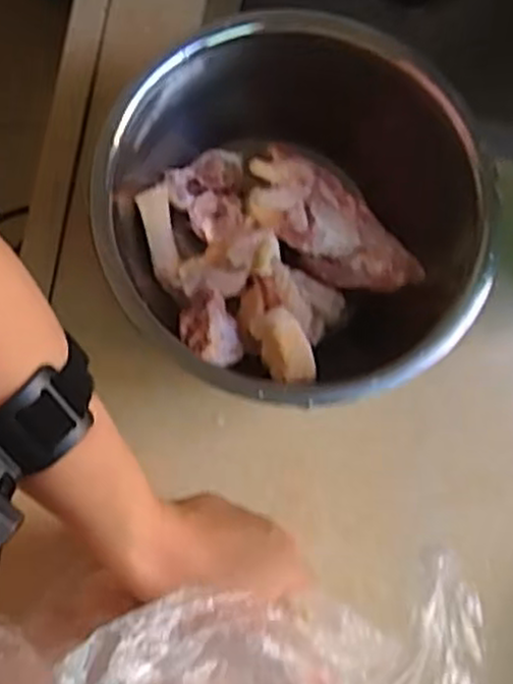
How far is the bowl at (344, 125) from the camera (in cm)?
45.2
